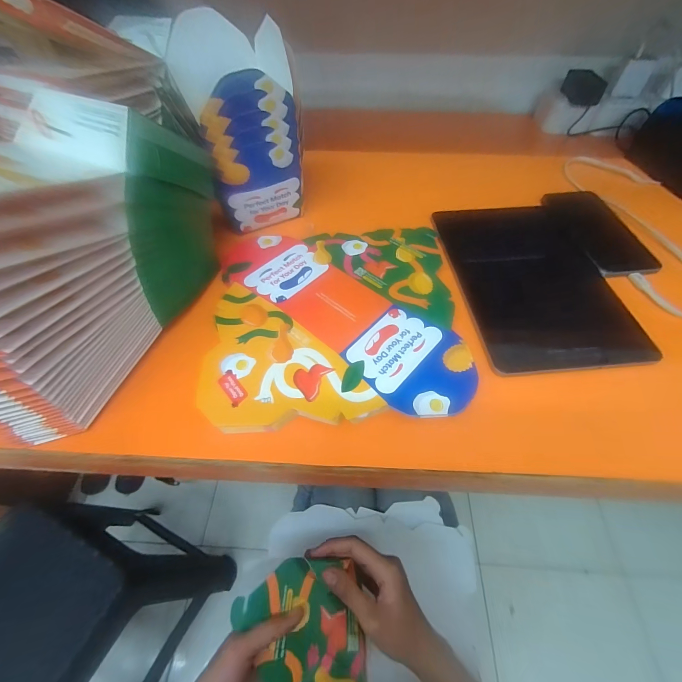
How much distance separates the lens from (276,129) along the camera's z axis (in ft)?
1.124

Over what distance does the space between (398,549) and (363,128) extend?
0.838m

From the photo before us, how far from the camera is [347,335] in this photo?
0.328m

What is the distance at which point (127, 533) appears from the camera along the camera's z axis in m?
0.955

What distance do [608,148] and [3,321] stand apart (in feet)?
2.694

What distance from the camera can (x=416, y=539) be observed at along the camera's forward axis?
0.451 m

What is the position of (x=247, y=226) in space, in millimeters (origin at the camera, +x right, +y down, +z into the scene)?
(-120, -147, 425)

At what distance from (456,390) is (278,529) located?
326 millimetres

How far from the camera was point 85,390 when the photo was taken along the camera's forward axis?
27.5 centimetres

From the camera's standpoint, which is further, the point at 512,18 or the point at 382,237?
the point at 512,18

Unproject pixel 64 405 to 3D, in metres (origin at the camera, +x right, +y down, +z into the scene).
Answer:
(-0.218, 0.051, 0.262)

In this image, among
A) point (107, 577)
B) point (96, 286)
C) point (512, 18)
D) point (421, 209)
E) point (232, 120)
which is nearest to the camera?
point (96, 286)

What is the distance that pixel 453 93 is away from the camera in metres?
0.697

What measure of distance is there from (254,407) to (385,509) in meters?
0.315

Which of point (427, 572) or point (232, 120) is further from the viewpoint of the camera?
point (427, 572)

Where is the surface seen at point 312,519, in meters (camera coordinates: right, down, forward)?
(-0.040, 0.250, 0.467)

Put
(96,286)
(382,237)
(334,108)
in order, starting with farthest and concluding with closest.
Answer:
(334,108)
(382,237)
(96,286)

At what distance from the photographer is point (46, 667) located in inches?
19.43

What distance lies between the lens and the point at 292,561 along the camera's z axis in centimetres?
32.5

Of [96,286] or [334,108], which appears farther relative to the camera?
[334,108]

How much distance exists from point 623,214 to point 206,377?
0.552 m

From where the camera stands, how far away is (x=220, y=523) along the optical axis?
95.9 cm

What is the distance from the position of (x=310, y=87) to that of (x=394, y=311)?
64.5 centimetres
